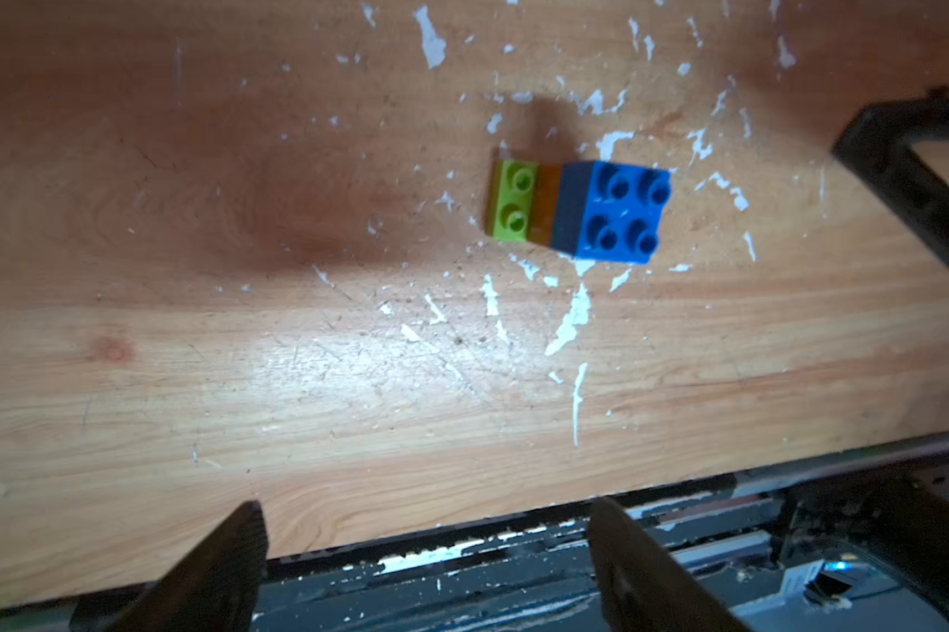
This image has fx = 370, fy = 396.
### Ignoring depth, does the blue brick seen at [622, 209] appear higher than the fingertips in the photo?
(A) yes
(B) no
A

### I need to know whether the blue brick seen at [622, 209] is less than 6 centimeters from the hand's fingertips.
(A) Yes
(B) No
B

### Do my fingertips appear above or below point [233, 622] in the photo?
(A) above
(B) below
A

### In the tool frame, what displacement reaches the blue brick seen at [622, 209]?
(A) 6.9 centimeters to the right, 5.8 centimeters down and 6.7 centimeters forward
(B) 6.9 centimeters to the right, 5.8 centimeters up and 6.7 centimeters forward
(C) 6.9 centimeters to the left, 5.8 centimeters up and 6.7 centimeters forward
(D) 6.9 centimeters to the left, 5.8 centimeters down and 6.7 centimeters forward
B

